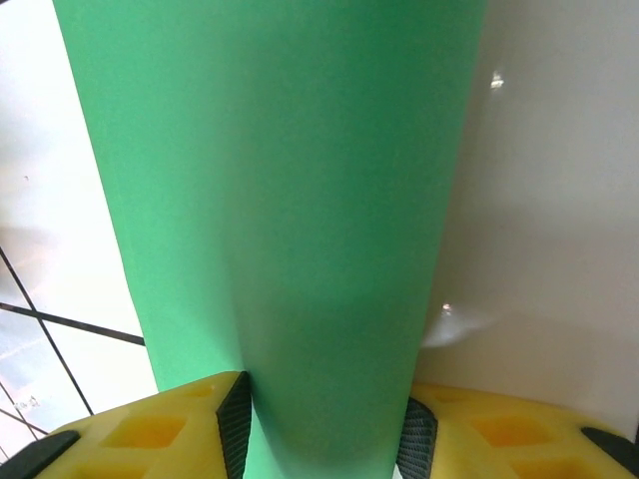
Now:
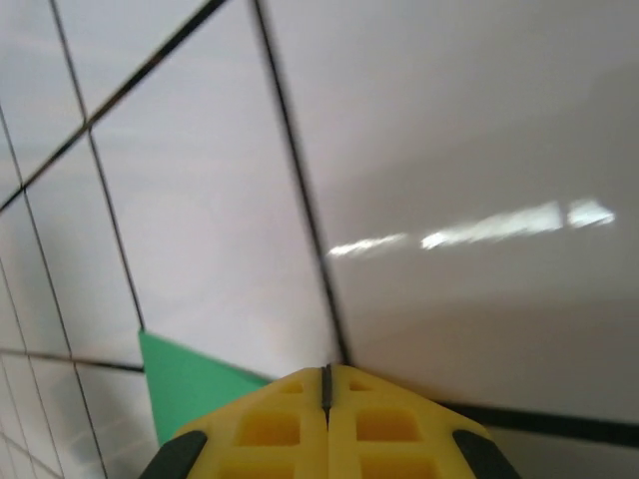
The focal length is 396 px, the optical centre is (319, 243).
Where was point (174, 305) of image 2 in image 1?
out of view
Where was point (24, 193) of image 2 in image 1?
out of view
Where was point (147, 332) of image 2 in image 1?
out of view
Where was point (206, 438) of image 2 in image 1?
on the gripper
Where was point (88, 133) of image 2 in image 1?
out of view
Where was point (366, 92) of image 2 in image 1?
out of view
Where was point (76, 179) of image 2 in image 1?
out of view
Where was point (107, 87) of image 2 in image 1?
out of view
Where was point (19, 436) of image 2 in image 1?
out of view
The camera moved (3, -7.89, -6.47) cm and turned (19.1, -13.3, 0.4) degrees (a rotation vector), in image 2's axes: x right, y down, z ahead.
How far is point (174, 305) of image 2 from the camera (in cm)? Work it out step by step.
Same point in image 1: out of view, so can't triangulate
Estimated depth ≈ 13.7 cm
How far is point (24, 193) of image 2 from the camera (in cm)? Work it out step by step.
Same point in image 1: out of view, so can't triangulate
Estimated depth ≈ 21.7 cm
